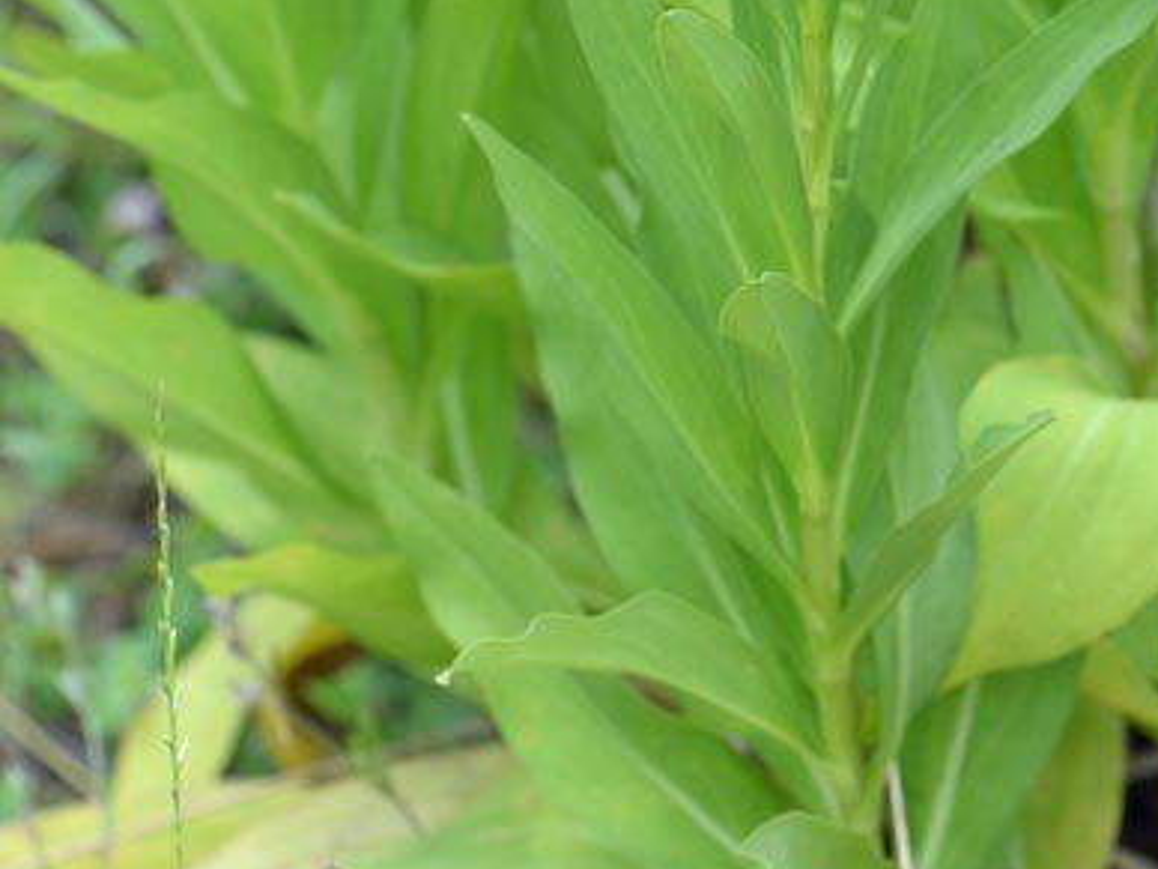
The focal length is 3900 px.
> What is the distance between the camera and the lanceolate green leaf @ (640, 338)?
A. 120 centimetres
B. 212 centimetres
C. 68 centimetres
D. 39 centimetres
C. 68 centimetres
